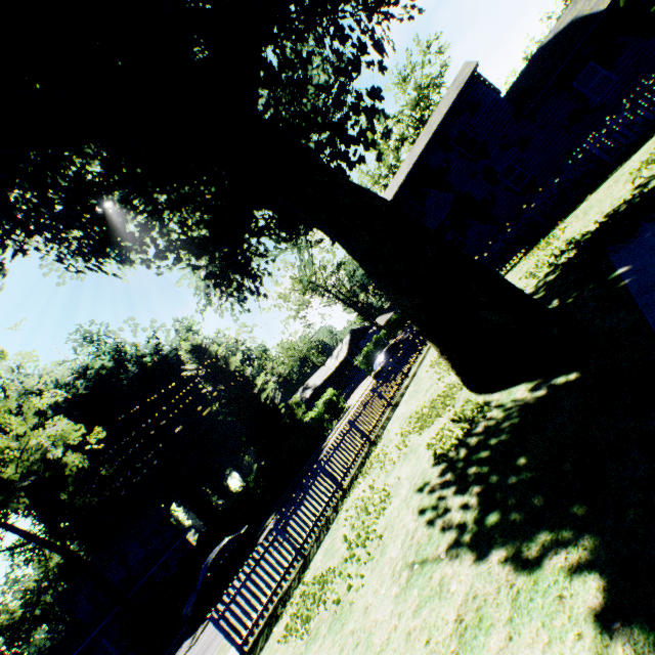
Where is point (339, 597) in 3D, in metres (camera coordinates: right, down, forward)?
(0.22, 5.04, 6.12)

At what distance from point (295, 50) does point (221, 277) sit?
369 inches

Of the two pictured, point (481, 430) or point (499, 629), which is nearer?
point (499, 629)

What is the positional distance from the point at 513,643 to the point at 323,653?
377 cm

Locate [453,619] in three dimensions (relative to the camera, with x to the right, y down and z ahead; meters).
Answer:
(1.38, 3.20, 3.59)

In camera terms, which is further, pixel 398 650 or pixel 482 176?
pixel 482 176

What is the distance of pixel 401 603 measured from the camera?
4520 mm

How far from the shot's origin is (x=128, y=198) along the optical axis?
11.6m

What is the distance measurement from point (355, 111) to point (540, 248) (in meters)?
9.82

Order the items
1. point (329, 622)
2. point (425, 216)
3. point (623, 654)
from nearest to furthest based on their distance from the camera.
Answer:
point (623, 654) < point (329, 622) < point (425, 216)

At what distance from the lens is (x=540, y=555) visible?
10.7ft

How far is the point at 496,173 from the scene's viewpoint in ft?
64.6

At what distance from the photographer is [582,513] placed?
3.22 m

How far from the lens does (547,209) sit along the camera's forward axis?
1425 cm

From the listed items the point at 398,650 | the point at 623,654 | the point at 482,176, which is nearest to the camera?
the point at 623,654

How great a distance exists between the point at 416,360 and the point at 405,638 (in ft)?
50.4

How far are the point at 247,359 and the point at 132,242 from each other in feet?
156

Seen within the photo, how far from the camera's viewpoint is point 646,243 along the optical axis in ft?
20.1

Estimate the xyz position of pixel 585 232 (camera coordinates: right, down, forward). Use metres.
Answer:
(7.50, -2.75, 9.50)

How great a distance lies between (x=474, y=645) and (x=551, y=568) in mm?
1061

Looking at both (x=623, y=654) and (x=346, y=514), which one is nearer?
(x=623, y=654)

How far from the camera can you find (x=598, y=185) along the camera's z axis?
12.8 meters

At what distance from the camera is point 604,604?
99.0 inches
